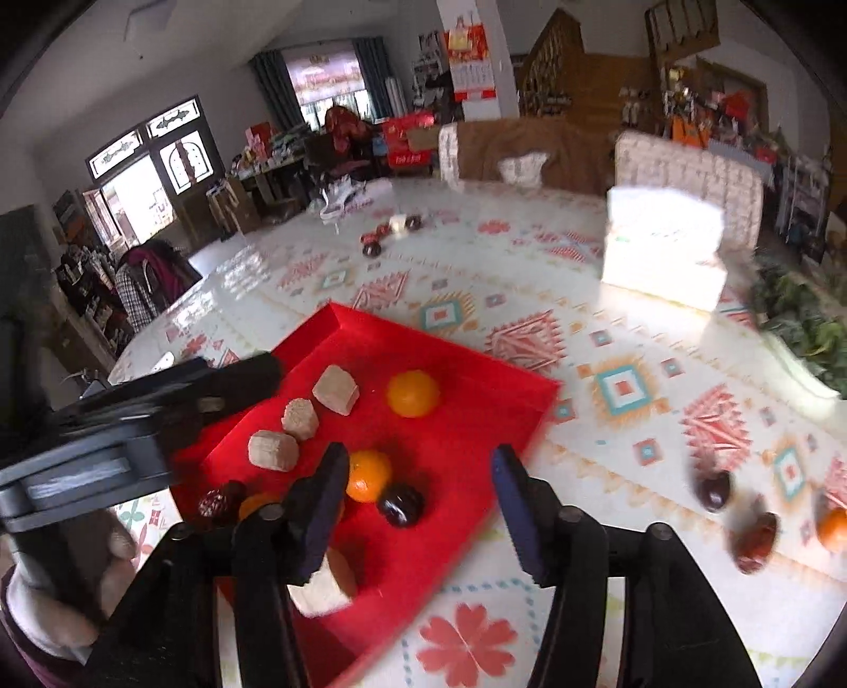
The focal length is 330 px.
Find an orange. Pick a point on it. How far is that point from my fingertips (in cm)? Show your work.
Where the fingertips would meet: pixel (421, 455), depth ≈ 12.9 cm
Orange: pixel (413, 392), depth ≈ 21.5 cm
Forward = object depth - fingertip depth = 21.5 - 12.9 = 8.6 cm
Right of the fingertips ≈ -0.5 cm
Down from the fingertips ≈ -1.8 cm
Total distance = √(forward² + right² + down²) = √(8.6² + (-0.5)² + (-1.8)²) = 8.8 cm
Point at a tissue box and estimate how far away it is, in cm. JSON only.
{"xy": [630, 266], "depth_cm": 26.4}
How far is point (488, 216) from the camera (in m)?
0.469
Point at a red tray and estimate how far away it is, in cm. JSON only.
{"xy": [492, 402], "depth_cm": 22.9}
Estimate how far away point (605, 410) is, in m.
0.204
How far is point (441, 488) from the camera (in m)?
0.193
